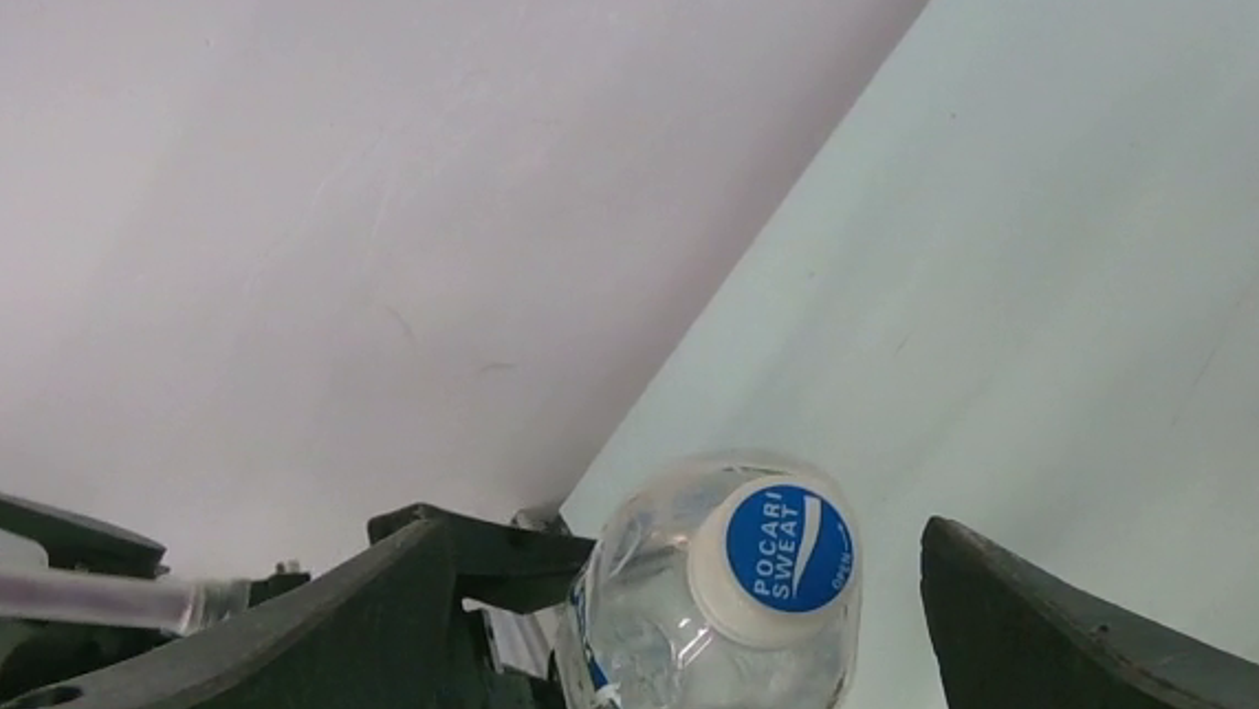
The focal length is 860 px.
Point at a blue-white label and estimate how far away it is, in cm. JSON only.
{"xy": [786, 538], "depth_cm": 16.8}
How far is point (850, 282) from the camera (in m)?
0.701
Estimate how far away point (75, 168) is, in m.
0.621
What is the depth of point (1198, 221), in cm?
50.4
